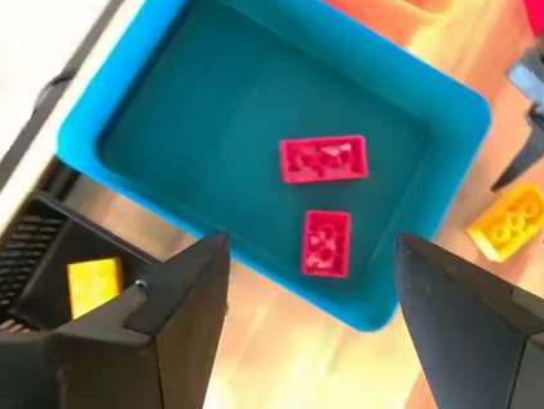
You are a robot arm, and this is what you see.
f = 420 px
<question>Does the yellow brick lie closer than 10 cm to the tips of the claw?
1) Yes 2) No</question>
<answer>2</answer>
